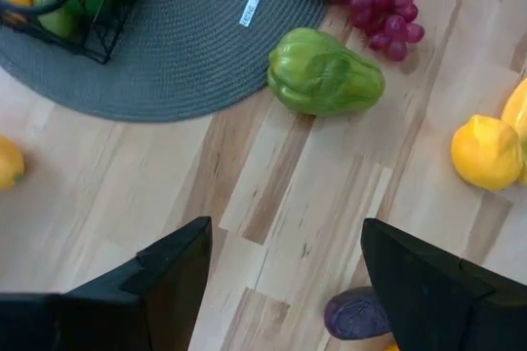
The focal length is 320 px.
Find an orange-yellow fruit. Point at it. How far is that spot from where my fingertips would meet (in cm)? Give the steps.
Where the fingertips would meet: pixel (293, 233), depth ~ 11.0 cm
Orange-yellow fruit: pixel (487, 156), depth ~ 26.7 cm
Ahead = object depth - fingertip depth = 26.7 - 11.0 = 15.7 cm
Right of the fingertips ~ 18.0 cm
Down from the fingertips ~ -3.8 cm
Distance = sqrt(ahead**2 + right**2 + down**2) = sqrt(15.7**2 + 18.0**2 + (-3.8)**2) = 24.2 cm
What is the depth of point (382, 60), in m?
0.307
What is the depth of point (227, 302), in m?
0.280
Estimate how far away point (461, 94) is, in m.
0.312
